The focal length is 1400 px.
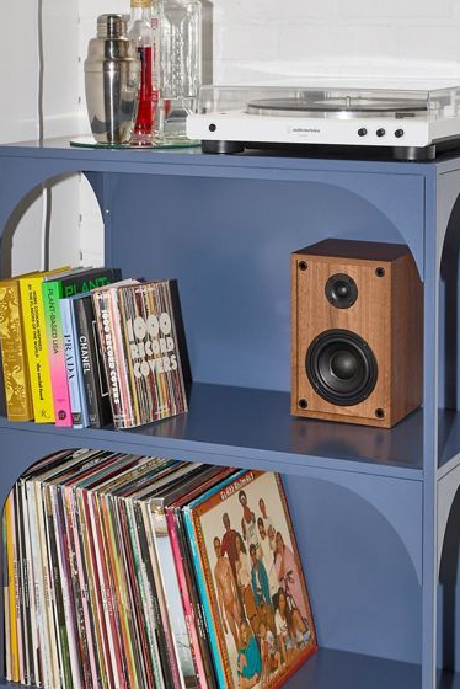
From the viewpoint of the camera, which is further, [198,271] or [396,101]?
[198,271]

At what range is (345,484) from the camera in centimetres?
225

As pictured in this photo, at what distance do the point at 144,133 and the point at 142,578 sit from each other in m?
0.80

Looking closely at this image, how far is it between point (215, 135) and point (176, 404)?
1.68 ft

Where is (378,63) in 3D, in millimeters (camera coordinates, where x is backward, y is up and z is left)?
(-2597, 522, -275)

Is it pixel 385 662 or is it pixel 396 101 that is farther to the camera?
pixel 385 662

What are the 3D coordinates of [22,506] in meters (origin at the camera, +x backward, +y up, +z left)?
(-2.52, -0.29, 0.37)

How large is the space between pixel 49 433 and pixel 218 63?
32.2 inches

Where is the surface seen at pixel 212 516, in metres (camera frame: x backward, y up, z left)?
(-2.44, -0.30, 0.03)

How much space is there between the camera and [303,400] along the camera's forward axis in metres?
2.48

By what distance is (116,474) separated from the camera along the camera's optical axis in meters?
2.56

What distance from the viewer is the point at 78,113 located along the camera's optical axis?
113 inches

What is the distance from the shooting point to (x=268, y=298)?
2683mm

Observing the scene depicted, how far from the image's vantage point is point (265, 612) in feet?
8.46

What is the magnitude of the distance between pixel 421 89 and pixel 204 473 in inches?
31.2

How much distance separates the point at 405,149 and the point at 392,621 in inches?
38.8

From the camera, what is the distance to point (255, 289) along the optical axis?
8.84ft

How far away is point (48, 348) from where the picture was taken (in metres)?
2.44

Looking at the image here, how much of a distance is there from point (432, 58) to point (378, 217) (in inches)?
12.0

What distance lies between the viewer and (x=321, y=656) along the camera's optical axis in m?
2.72
